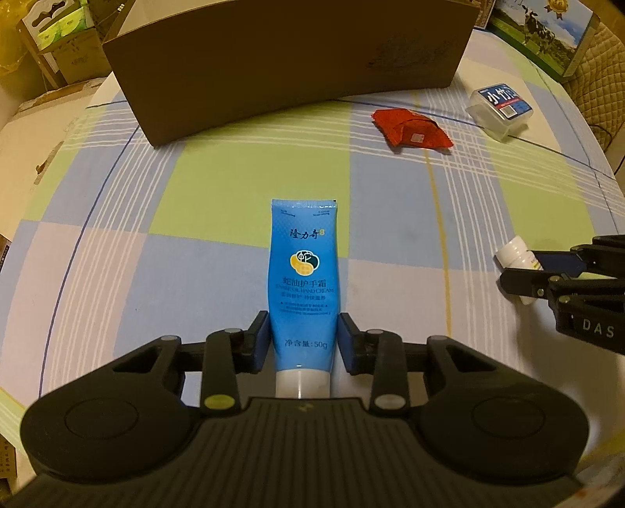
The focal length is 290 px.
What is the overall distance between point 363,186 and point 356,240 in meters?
0.05

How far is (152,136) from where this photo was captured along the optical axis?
224 millimetres

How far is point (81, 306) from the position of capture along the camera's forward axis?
17.1 centimetres

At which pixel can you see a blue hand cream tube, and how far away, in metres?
(302, 273), 0.165 metres

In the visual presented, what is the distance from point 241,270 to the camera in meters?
0.19

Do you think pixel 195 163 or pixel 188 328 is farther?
pixel 195 163

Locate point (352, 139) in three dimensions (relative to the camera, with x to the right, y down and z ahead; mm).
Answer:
(42, -96, 244)

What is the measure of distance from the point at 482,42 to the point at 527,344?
21.31 inches

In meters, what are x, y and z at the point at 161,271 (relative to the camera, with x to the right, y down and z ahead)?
(-0.101, 0.017, 0.186)

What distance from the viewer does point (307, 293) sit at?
6.25 inches

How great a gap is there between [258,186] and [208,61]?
11.0 centimetres

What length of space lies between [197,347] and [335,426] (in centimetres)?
6.5

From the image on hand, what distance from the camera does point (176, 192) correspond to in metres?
0.22

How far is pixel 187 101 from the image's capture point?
208 millimetres

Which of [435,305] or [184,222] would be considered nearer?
[435,305]

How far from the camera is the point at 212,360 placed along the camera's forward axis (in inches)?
3.14

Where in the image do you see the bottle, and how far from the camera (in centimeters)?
(515,257), 17.2 centimeters

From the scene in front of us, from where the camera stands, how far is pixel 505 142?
0.26 meters

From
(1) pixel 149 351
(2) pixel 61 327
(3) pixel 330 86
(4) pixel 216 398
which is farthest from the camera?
(3) pixel 330 86
